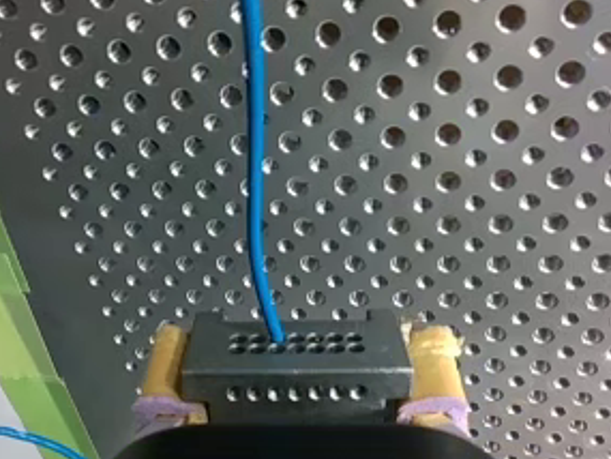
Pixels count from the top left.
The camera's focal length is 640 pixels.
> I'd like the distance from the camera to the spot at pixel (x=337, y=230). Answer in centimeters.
around 27.5 centimeters
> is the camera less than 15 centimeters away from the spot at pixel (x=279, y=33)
no
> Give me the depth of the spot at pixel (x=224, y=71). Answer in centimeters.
around 24.3 centimeters
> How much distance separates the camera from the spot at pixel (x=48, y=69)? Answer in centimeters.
around 25.5 centimeters
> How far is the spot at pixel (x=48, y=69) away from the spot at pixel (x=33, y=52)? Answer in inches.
around 0.3 inches
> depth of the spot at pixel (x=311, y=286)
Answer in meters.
around 0.296 meters
